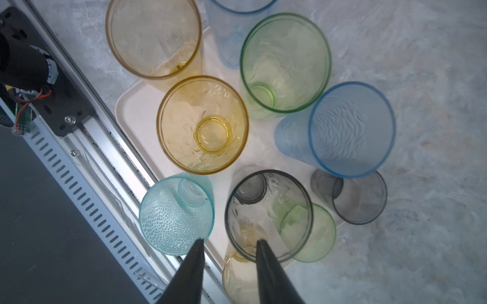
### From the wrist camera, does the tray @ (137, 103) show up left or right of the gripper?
left

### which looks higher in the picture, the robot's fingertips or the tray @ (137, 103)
the tray @ (137, 103)

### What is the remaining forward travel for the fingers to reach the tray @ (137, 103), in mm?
229 mm

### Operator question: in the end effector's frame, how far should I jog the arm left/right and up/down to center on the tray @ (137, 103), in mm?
163 mm to the left; 27 mm up

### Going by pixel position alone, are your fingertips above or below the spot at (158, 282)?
above

